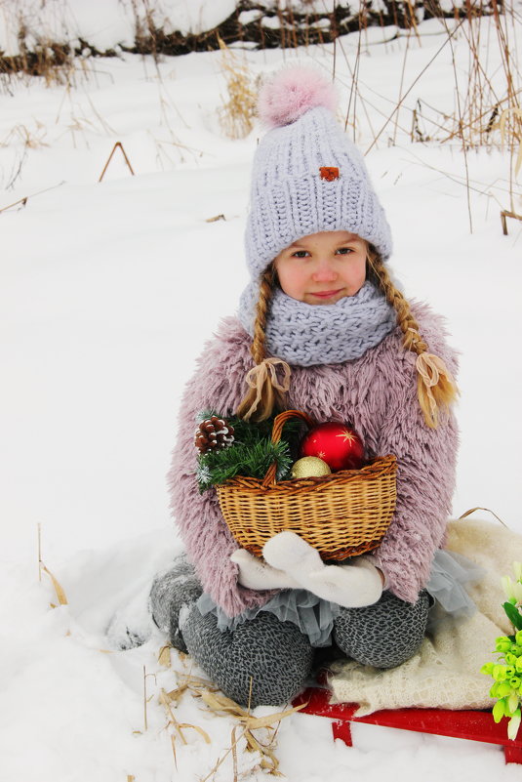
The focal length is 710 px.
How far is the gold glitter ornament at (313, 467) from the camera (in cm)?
134.3
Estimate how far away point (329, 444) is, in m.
1.379
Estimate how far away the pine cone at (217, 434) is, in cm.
136.2
